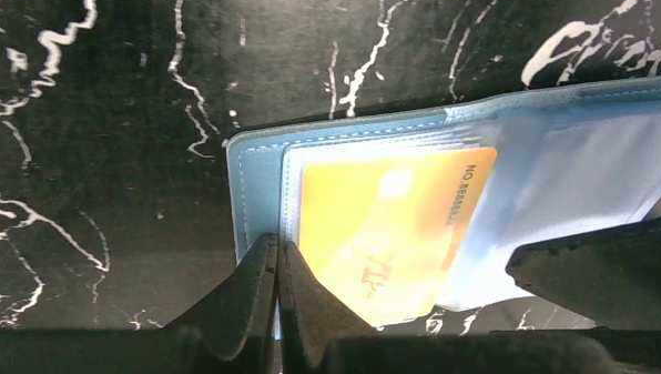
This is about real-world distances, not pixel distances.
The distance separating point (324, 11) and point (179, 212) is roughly 66 millimetres.
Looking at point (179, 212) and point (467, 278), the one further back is point (467, 278).
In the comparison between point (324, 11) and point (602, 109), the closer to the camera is point (324, 11).
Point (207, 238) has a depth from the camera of 141 millimetres.
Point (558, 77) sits 143 millimetres from the camera.
